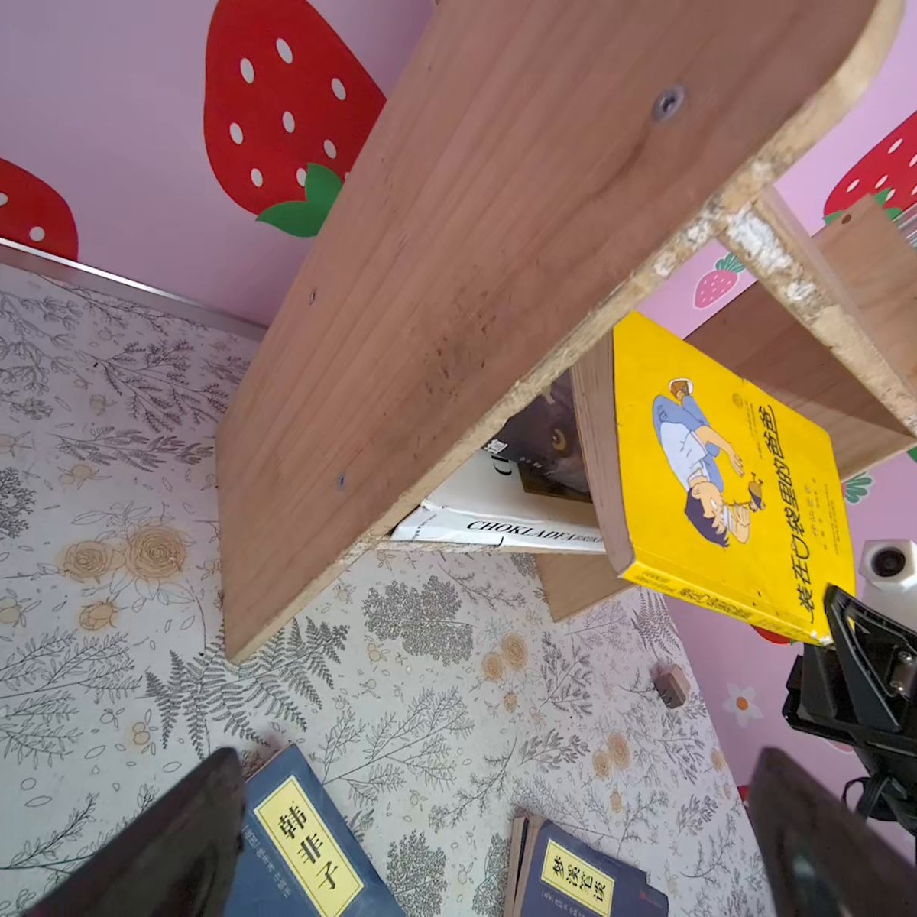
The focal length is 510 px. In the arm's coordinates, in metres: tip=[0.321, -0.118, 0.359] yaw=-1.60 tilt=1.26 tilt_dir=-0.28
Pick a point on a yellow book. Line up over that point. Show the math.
Yellow book: at (718, 476)
Where the gripper would land: (133, 908)
Error right in the image ≈ 0.164 m
Error up in the image ≈ 0.164 m
Image right, in the arm's axes = (cos(yaw), sin(yaw)) = (cos(-1.60), sin(-1.60)) = (-0.029, -1.000)
Image up, in the arm's axes = (-sin(yaw), cos(yaw)) = (1.000, -0.029)
Move = error right × image right + error up × image up = 0.164 × (-0.029, -1.000) + 0.164 × (1.000, -0.029) = (0.159, -0.169) m
Goal = tip + move = (0.321, -0.118) + (0.159, -0.169) = (0.480, -0.287) m
Distance to move = √(0.159² + (-0.169)²) = 0.232 m
Lined up already (within 0.02 m)? 0.232 ≥ 0.02, so no
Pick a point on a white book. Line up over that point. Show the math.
White book: at (504, 520)
Where the gripper would land: (133, 908)
Error right in the image ≈ 0.086 m
Error up in the image ≈ 0.156 m
Image right, in the arm's axes = (cos(yaw), sin(yaw)) = (cos(-1.60), sin(-1.60)) = (-0.029, -1.000)
Image up, in the arm's axes = (-sin(yaw), cos(yaw)) = (1.000, -0.029)
Move = error right × image right + error up × image up = 0.086 × (-0.029, -1.000) + 0.156 × (1.000, -0.029) = (0.154, -0.091) m
Goal = tip + move = (0.321, -0.118) + (0.154, -0.091) = (0.475, -0.209) m
Distance to move = √(0.154² + (-0.091)²) = 0.179 m
Lined up already (within 0.02 m)? 0.179 ≥ 0.02, so no
